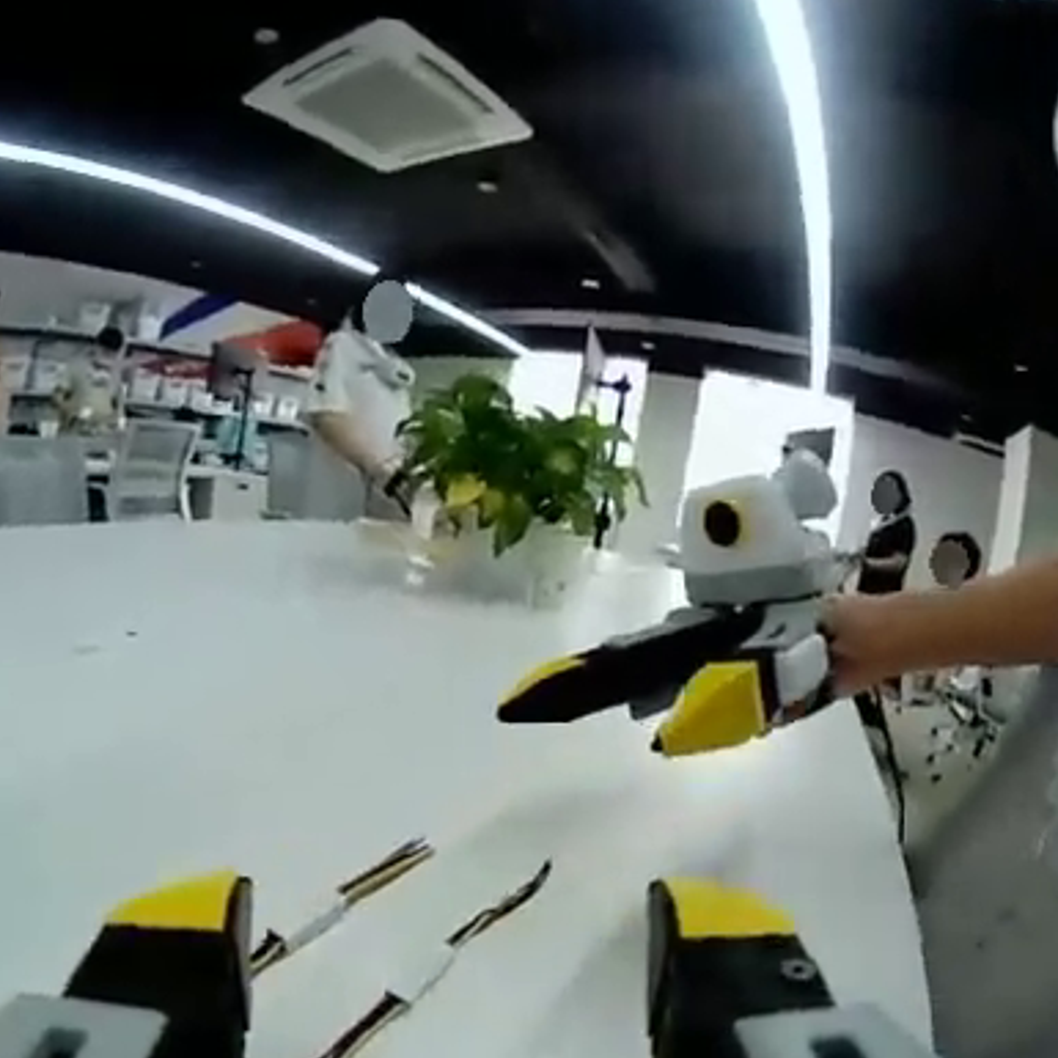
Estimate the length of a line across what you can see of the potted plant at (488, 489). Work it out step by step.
Physical span ≈ 32.4 cm
Edges: (405, 457), (592, 530)
Span in the image = √((592 − 405)² + (530 − 457)²) = 201 px
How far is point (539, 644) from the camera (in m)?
0.644
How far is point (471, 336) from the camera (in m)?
5.907
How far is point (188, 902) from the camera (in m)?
0.089
